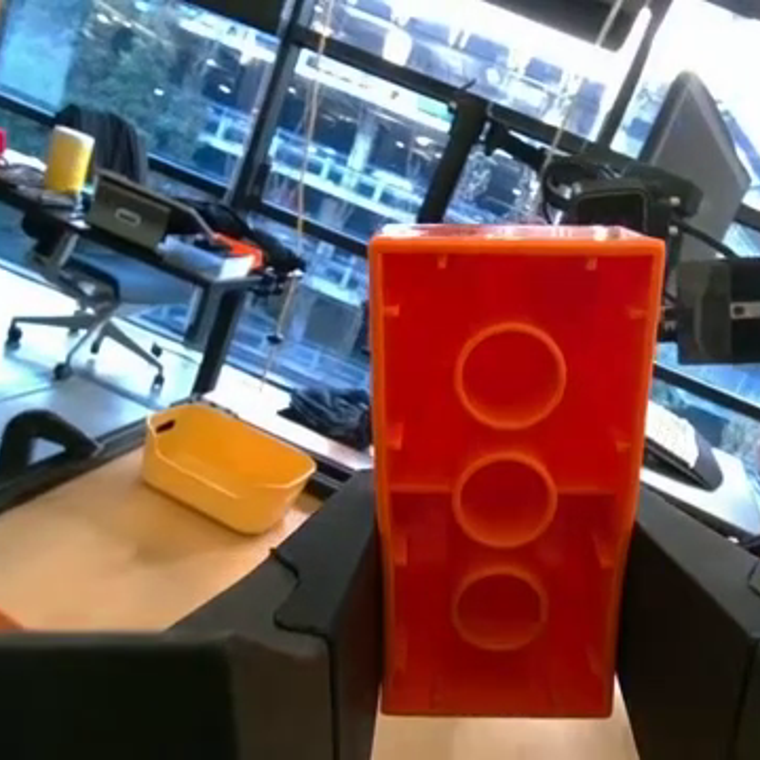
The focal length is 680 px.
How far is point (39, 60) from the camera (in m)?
3.533
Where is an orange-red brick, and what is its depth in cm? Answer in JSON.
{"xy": [511, 465], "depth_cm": 8.1}
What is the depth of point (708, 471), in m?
1.288
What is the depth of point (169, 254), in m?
1.963
